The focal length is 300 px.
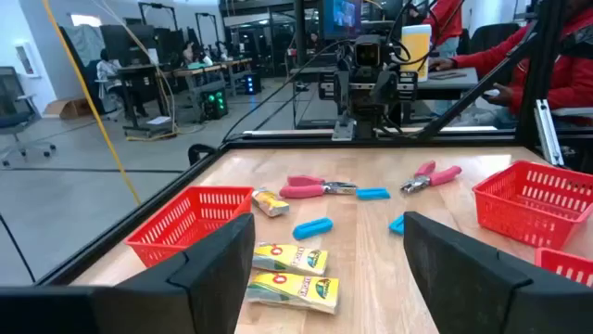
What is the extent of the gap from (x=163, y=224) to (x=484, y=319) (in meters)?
0.402

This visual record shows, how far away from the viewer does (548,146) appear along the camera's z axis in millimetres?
595

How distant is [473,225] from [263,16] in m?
4.823

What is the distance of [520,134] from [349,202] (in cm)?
45.7

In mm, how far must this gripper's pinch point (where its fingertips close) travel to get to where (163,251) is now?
292

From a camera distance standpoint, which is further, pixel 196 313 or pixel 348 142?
pixel 348 142

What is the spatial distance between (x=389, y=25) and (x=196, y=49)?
4.482 metres

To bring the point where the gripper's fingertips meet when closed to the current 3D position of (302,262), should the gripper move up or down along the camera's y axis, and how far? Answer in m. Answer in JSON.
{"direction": "down", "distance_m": 0.086}

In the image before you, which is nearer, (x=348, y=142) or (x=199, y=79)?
(x=348, y=142)

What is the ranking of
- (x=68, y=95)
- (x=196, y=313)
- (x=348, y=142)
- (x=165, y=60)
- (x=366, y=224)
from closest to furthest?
(x=196, y=313)
(x=366, y=224)
(x=348, y=142)
(x=165, y=60)
(x=68, y=95)

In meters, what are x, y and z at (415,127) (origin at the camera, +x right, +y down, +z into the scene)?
(0.297, -0.110, 0.765)

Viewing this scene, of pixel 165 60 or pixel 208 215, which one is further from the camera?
pixel 165 60

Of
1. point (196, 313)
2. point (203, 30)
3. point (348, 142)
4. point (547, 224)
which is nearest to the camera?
point (196, 313)

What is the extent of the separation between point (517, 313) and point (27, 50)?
6441mm

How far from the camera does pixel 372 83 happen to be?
1.794ft

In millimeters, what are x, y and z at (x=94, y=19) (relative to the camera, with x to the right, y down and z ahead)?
(-2957, -2168, 4279)

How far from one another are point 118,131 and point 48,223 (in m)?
2.664

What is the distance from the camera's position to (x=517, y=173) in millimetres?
466

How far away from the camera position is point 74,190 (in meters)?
2.804

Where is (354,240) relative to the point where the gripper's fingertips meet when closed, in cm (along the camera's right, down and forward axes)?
(6.4, 7.5, 29.4)

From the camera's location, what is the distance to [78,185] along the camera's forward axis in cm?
291.9

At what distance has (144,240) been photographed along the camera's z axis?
36.8cm

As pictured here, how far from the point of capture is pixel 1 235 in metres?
2.113

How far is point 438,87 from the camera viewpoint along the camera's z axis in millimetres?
1117

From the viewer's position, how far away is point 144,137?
166.36 inches

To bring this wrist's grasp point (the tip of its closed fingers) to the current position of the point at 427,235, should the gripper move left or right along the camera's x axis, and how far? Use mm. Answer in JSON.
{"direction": "right", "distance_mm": 28}

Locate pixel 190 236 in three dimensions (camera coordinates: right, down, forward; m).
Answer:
(-0.159, 0.096, 0.439)
